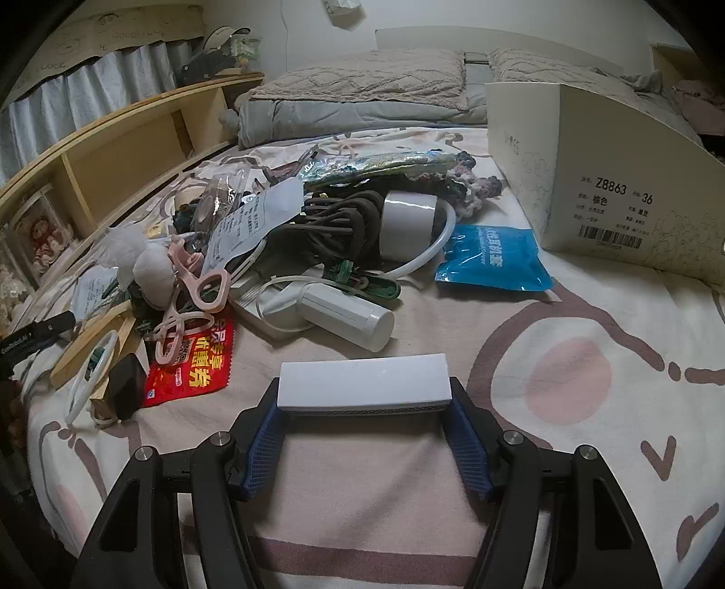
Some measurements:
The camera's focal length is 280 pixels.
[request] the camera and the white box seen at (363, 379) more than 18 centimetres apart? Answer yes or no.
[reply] no
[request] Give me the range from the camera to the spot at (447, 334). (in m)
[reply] approximately 0.131 metres
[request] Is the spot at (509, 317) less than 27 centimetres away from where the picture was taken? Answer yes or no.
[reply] yes
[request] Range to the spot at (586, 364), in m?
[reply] approximately 0.104 metres
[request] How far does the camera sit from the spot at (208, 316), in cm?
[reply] approximately 14.4 centimetres
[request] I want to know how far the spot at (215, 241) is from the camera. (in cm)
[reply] approximately 16.5 centimetres
